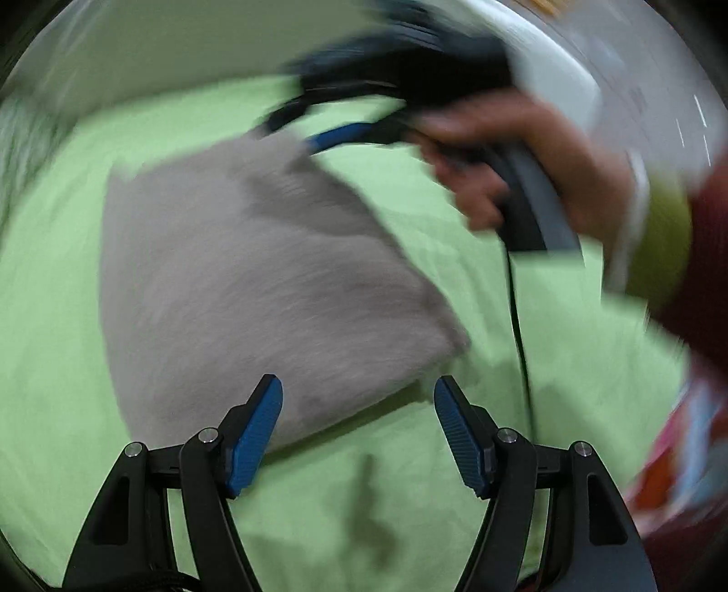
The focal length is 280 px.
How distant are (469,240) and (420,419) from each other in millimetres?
171

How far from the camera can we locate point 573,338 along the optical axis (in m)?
0.23

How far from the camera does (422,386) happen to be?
0.632ft

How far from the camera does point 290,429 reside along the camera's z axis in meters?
0.13

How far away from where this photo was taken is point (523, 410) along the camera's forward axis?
7.75 inches

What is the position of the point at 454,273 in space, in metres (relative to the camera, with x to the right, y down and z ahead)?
(0.083, -0.028, 0.235)

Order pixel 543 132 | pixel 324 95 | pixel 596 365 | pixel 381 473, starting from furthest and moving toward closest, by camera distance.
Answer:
1. pixel 596 365
2. pixel 381 473
3. pixel 324 95
4. pixel 543 132

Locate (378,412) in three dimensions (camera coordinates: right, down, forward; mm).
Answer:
(13, 73, 180)

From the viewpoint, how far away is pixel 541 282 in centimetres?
25.8

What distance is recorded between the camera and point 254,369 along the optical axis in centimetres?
12.9

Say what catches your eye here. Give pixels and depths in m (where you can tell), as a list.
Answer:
- beige fleece garment (255, 283)
- green bed sheet (569, 364): 0.222 m

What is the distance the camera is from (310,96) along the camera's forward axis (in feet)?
0.35

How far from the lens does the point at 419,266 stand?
9.07 inches

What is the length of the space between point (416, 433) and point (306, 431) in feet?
0.27

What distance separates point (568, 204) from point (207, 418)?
0.19 meters

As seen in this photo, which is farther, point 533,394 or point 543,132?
point 533,394

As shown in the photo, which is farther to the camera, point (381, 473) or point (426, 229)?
point (426, 229)

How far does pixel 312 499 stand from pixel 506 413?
0.16m
